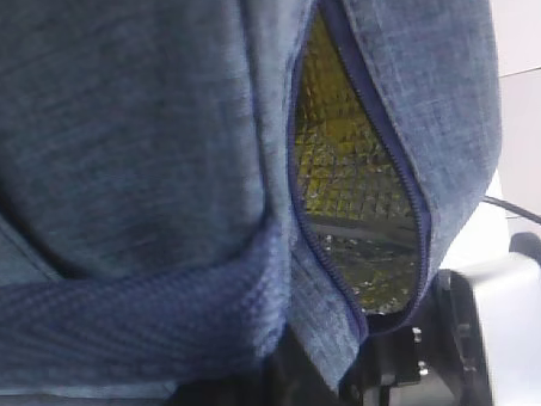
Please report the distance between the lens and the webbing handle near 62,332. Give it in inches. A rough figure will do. 4in.
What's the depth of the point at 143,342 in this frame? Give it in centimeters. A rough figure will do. 9cm.
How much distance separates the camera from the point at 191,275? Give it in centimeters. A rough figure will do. 9cm.
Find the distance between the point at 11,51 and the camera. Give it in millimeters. 87mm.
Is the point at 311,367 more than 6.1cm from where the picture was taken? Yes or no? Yes.
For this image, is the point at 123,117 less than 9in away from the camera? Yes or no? Yes.
